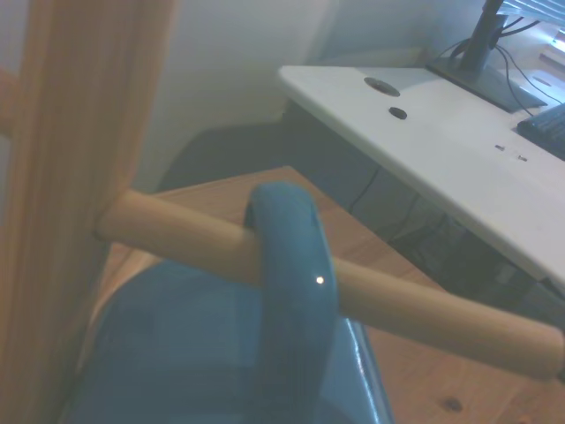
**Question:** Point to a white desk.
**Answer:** (423, 132)

